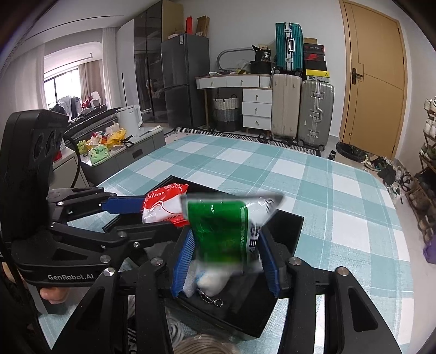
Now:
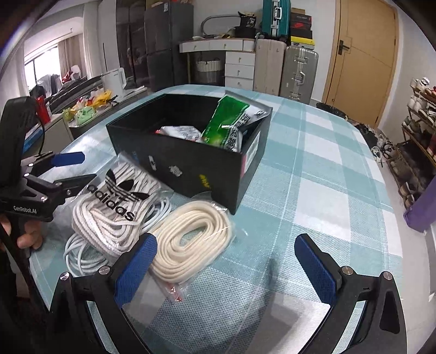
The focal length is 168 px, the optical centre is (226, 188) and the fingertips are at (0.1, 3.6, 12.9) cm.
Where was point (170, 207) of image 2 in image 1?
[182, 333]
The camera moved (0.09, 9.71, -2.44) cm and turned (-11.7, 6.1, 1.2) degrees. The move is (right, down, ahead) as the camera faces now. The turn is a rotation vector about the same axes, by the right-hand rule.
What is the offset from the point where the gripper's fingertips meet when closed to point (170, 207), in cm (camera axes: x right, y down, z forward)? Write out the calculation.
Match in image 1: (182, 333)
Lens distortion: too large to triangulate
Depth ≈ 15.7 cm
Right of the camera ≈ -5.5 cm
Down from the camera ≈ 1.9 cm
From the fingertips = (right, down, depth) − fingertips = (-5.5, 1.9, 15.7) − (0.1, 3.6, 12.9) = (-5.6, -1.7, 2.8) cm
Would the fingertips close on that exact spot? no
